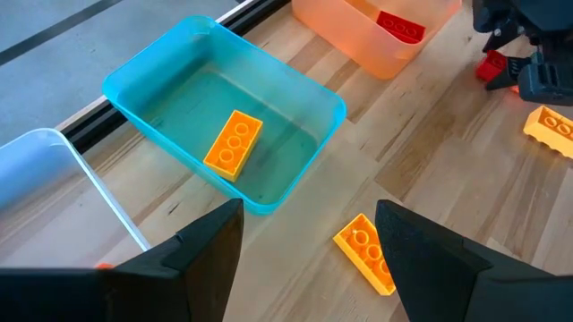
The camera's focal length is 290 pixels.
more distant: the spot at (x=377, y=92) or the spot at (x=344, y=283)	The spot at (x=377, y=92)
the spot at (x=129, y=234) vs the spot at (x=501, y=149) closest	The spot at (x=129, y=234)
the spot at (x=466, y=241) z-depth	73mm
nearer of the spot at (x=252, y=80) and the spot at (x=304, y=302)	The spot at (x=304, y=302)
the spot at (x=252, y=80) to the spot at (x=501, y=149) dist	301mm
